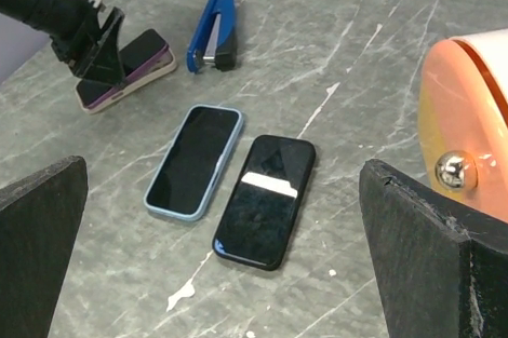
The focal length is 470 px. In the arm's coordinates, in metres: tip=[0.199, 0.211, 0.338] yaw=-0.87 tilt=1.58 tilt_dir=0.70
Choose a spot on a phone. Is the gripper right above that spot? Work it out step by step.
Phone: at (268, 192)
Going straight down, the gripper lands: below the image
Offset right in the image ~ -0.056 m
Offset up in the image ~ 0.180 m
Image right, in the arm's axes = (cos(yaw), sin(yaw)) = (cos(-0.87), sin(-0.87)) = (0.645, -0.764)
Image up, in the arm's axes = (-sin(yaw), cos(yaw)) = (0.764, 0.645)
Move = offset right * image right + offset up * image up = -0.056 * (0.645, -0.764) + 0.180 * (0.764, 0.645) = (0.101, 0.159) m
New position = tip + move = (0.199, 0.211) + (0.101, 0.159) = (0.300, 0.370) m
Length of the move = sqrt(0.101**2 + 0.159**2) = 0.188 m
Lined up (within 0.02 m)? 0.188 >= 0.02, so no
